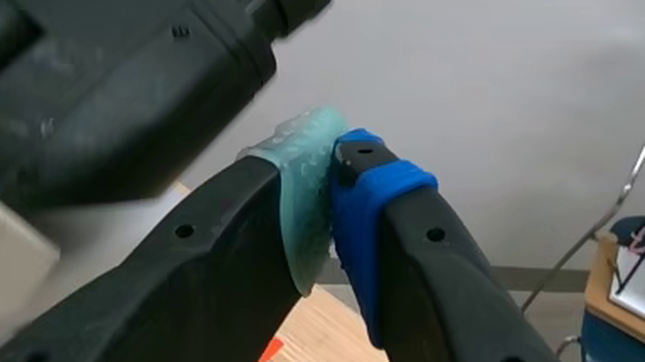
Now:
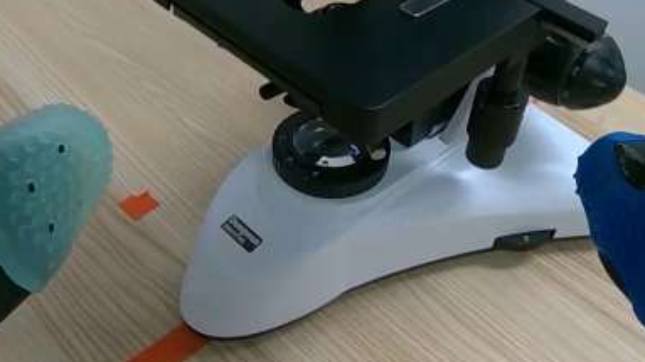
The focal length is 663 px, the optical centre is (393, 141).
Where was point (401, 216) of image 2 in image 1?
out of view
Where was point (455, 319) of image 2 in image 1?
out of view
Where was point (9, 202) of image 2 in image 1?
on the gripper
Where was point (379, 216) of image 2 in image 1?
out of view
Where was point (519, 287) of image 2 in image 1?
out of view
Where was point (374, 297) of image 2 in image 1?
out of view
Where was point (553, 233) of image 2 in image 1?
out of view
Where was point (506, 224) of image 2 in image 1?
out of view
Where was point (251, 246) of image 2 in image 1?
out of view
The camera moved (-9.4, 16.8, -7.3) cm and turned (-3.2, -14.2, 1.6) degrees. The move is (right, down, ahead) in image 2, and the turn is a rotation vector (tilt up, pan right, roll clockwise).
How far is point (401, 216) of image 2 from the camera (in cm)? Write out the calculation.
In image 1: out of view, so can't triangulate
Estimated depth ≈ 35.7 cm
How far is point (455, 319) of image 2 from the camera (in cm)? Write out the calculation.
In image 1: out of view, so can't triangulate
Estimated depth ≈ 38.6 cm
